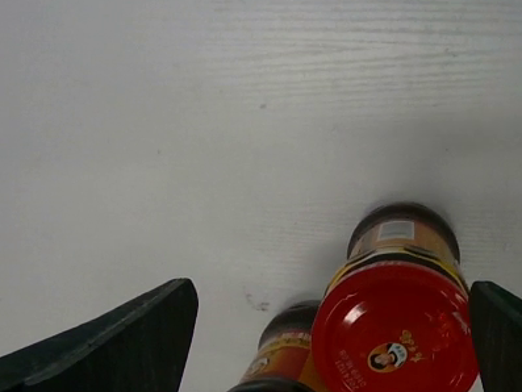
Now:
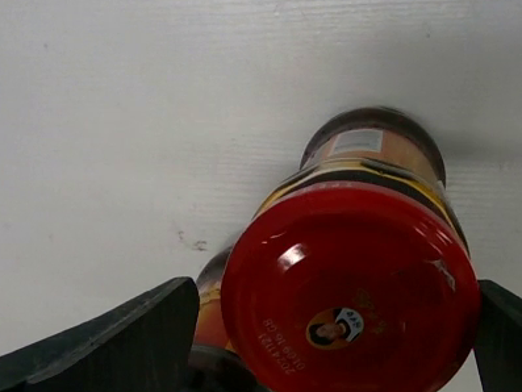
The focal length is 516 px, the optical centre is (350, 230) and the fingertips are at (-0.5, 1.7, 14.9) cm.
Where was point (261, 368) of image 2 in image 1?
[334, 386]
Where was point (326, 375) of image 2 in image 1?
[380, 390]
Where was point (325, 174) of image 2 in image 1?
[378, 255]
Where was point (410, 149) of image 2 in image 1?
[434, 236]
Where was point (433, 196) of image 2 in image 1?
[451, 271]
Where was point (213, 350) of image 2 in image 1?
[288, 380]
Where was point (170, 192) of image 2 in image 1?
[242, 264]
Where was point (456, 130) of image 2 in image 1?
[467, 219]
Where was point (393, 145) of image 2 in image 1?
[422, 233]
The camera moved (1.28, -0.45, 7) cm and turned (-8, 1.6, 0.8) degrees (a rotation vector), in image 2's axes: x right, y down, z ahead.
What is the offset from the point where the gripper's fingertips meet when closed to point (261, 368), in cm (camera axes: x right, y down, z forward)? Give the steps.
Same point in image 1: (334, 386)
Lens distortion: small
Corrected for the turn = (334, 386) rotated by (8, -1.6, -0.8) degrees = (322, 311)
Parallax in x = 322 - 261 = 61 px
Pixels from centre = 322 - 350 = -28 px
Depth = (focal length * move right - pixels from centre * move ahead) / parallax = (516 * 1.28 - (-28) * 7) / 61 = (660.48 - (-196)) / 61 = 856.48 / 61 = 14.0 cm
Right of the camera = (x - centre x) * depth / focal length = (261 - 350) * 14.0 / 516 = -2.4 cm
Down from the camera = (y - centre y) * depth / focal length = (368 - 230) * 14.0 / 516 = 3.7 cm
Offset = (right, down, depth) - fingertips = (-2.4, 3.7, 14.0) - (-0.5, 1.7, 14.9) = (-1.9, 2.0, -0.9) cm
Between the fingers? yes
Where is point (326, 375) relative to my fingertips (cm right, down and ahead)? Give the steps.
Same point in image 1: (380, 390)
Lens distortion: small
Corrected for the turn = (380, 390) rotated by (8, -1.6, -0.8) degrees = (366, 313)
Parallax in y = 313 - 375 = -62 px
Pixels from centre = 313 - 230 = 83 px
Depth = (focal length * move down - pixels from centre * move ahead) / parallax = (516 * (-0.45) - 83 * 7) / (-62) = (-232.2 - 581) / (-62) = -813.2 / (-62) = 13.1 cm
Right of the camera = (x - centre x) * depth / focal length = (326 - 350) * 13.1 / 516 = -0.6 cm
Down from the camera = (y - centre y) * depth / focal length = (375 - 230) * 13.1 / 516 = 3.7 cm
Offset = (right, down, depth) - fingertips = (-0.6, 3.7, 13.1) - (-0.5, 1.7, 14.9) = (-0.1, 2.0, -1.8) cm
Between the fingers? maybe
